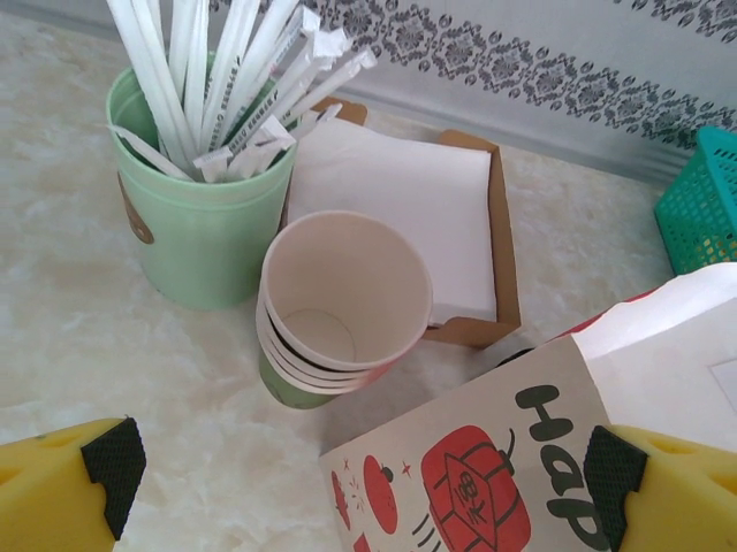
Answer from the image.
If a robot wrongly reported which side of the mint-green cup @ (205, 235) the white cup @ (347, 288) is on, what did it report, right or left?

left

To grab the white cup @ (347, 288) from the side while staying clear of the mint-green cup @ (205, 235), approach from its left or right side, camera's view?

right

